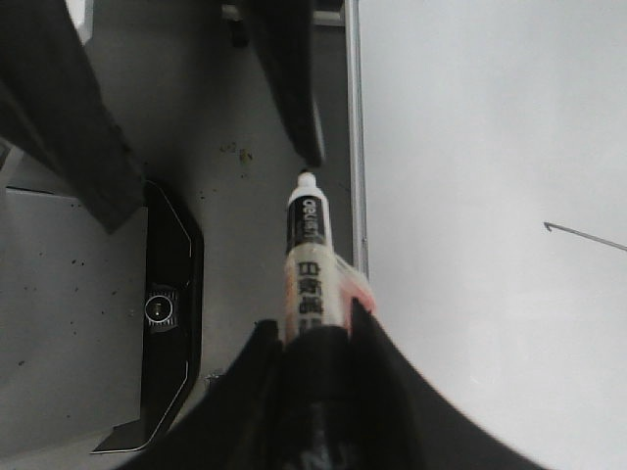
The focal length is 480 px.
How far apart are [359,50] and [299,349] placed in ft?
1.418

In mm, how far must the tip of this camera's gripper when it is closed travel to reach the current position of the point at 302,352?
23

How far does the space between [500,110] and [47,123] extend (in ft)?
1.242

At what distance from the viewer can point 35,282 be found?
1.899 feet

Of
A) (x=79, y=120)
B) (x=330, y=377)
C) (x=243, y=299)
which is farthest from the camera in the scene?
(x=243, y=299)

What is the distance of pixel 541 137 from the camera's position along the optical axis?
40.0 cm

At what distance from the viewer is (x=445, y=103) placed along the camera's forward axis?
424mm

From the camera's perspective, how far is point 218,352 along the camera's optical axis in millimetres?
1057

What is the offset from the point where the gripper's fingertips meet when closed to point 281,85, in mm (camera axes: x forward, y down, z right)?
(13, -69, -11)

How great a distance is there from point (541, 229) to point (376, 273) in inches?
5.49

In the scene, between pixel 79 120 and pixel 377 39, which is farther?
pixel 377 39

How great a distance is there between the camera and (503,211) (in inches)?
15.71

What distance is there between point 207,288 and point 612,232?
2.757ft

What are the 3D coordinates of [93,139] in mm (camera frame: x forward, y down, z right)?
(126, -22, -56)

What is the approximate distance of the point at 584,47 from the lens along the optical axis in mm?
396

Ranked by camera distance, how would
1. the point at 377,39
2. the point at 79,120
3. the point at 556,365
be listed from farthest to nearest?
the point at 377,39 → the point at 556,365 → the point at 79,120

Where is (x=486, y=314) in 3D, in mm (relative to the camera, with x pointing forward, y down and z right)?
(387, 73, 141)

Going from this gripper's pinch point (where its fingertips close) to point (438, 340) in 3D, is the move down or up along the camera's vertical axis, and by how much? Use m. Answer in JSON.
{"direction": "down", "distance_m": 0.062}

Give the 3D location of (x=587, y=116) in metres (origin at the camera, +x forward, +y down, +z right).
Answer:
(0.391, -0.086, 0.222)

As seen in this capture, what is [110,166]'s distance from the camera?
5.27 inches

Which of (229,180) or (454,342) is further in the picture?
(229,180)

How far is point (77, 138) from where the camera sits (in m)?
0.122

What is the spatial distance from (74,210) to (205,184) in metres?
0.435

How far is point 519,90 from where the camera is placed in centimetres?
40.9

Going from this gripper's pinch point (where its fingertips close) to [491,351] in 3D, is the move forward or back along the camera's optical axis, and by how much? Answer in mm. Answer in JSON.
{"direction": "forward", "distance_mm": 265}

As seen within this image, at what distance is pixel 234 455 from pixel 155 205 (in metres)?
0.919
